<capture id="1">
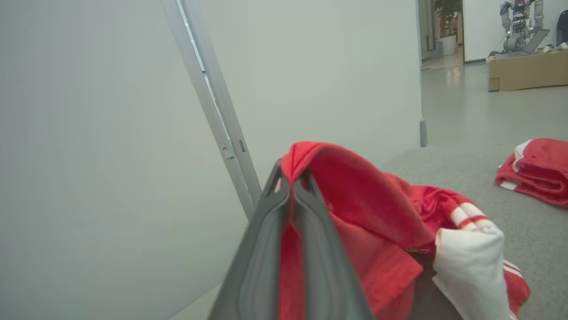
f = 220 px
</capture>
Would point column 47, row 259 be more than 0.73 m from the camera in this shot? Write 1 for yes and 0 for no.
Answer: 0
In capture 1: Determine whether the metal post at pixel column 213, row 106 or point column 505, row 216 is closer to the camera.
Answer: point column 505, row 216
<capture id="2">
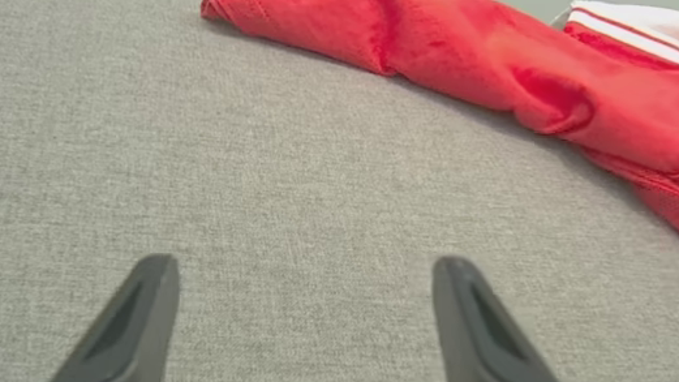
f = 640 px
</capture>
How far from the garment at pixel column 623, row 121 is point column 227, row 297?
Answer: about 0.213 m
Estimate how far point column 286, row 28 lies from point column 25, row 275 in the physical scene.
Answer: about 0.197 m
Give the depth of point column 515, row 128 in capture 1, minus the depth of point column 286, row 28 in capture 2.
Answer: 0.991 m
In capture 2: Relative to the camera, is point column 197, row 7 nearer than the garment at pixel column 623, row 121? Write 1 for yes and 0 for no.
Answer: 0
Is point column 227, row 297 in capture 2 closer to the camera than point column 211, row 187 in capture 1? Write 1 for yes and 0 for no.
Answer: 1
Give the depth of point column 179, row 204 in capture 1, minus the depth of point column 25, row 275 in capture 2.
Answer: 0.353 m
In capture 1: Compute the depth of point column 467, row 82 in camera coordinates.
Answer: about 2.534 m
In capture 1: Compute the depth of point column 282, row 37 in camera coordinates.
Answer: about 0.629 m
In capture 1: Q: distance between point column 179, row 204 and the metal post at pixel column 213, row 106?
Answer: about 0.261 m
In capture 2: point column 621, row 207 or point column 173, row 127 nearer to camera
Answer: point column 173, row 127
